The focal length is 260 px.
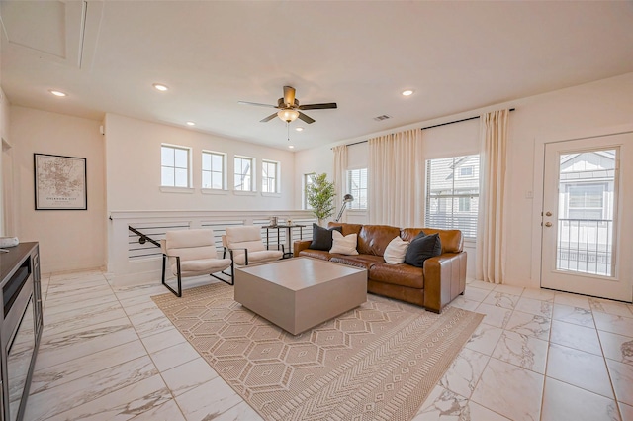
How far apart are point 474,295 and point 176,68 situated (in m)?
4.61

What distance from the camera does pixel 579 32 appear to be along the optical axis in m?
2.31

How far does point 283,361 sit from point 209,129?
15.6ft

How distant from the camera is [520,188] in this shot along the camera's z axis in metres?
3.80

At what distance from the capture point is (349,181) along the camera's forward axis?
6.04m

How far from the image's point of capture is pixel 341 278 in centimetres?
268

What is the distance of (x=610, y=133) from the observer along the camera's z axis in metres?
3.16

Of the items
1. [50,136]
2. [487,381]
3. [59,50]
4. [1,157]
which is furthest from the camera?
[50,136]

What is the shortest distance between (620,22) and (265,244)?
19.0 ft

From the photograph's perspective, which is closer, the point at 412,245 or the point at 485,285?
the point at 412,245

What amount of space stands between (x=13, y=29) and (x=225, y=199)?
3.92 m

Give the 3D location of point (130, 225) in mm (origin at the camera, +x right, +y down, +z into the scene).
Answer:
(-2927, 233, 4043)

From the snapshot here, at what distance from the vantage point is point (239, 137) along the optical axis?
5.85 m

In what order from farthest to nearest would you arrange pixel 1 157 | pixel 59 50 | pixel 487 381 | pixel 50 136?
pixel 50 136 > pixel 1 157 > pixel 59 50 > pixel 487 381

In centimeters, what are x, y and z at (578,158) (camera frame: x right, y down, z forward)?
(348, -68, 342)

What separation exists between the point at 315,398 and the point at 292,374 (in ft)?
0.88

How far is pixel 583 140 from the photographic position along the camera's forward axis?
333cm

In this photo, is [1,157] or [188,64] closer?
[188,64]

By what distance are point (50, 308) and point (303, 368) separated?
310 cm

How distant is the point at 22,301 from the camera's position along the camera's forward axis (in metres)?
1.56

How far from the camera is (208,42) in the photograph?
246 centimetres

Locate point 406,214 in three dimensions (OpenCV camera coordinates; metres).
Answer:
(1.72, 0.08, 4.94)

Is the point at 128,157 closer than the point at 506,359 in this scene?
No
